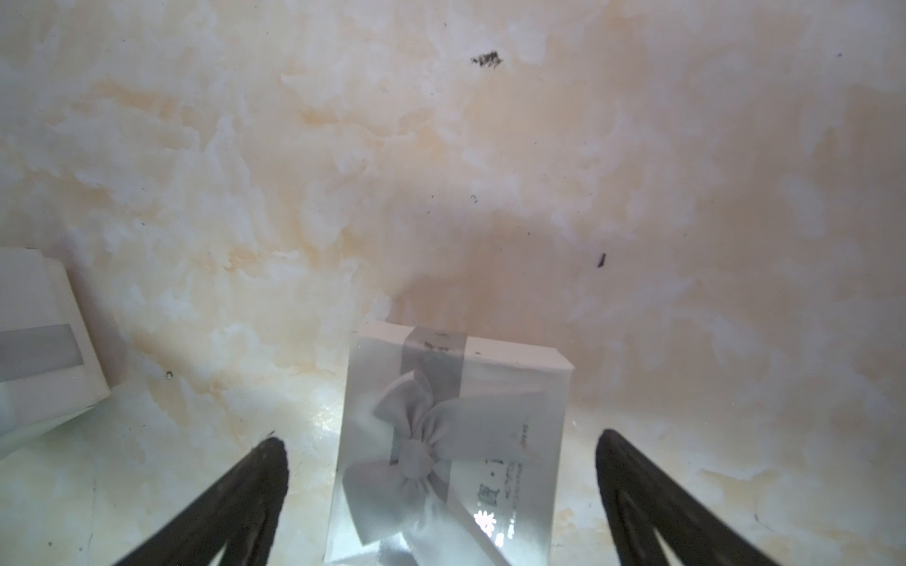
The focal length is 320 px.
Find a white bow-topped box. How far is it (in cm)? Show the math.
Position in the image: (451, 440)
Edges: (340, 441), (558, 469)
Apparent size = √((558 − 340)² + (469 − 441)²) = 220 px
Physical size ≈ 6.9 cm
Distance from the camera = focal length × physical size / apparent size = 320 × 6.9 / 220 = 10.0 cm
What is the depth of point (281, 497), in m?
0.089
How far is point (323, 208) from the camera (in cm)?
15.0
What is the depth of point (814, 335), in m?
0.127
